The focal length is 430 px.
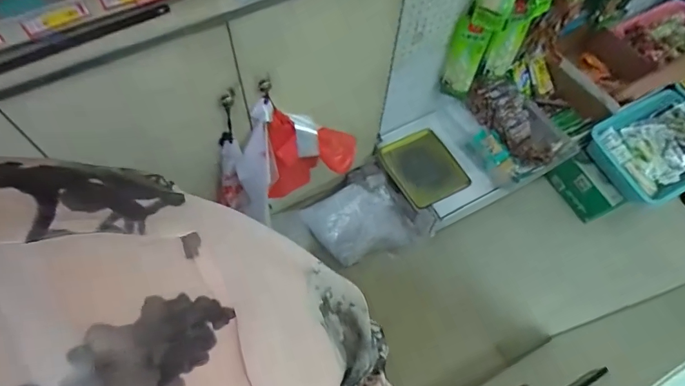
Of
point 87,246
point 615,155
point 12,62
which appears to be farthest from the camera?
point 615,155

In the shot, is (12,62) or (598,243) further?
(598,243)

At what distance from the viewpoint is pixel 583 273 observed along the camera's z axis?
1.456 metres

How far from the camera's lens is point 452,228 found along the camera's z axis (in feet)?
4.823

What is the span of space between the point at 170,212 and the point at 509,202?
149.5 centimetres

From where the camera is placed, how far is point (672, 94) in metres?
1.385

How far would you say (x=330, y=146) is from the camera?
3.472 ft

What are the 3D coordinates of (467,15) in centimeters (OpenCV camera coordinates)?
(31.1, -44.3, 108.4)

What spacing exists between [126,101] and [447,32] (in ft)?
2.636

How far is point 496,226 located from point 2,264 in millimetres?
1514

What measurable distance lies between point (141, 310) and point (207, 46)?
28.42 inches

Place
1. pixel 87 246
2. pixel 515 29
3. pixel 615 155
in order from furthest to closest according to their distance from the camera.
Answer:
1. pixel 615 155
2. pixel 515 29
3. pixel 87 246

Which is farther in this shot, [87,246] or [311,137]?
[311,137]

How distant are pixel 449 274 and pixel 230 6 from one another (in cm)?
112.3

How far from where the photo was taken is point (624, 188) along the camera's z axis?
1.302 m

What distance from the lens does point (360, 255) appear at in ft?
4.674

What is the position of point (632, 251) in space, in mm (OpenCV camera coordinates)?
(953, 193, 1435)

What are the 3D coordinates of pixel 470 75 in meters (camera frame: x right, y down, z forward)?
(0.364, -0.333, 1.235)

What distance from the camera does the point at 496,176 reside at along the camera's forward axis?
4.403 ft

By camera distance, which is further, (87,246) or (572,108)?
(572,108)

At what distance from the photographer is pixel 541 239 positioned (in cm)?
149.1

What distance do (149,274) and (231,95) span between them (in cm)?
81.8

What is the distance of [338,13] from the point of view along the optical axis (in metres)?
0.832
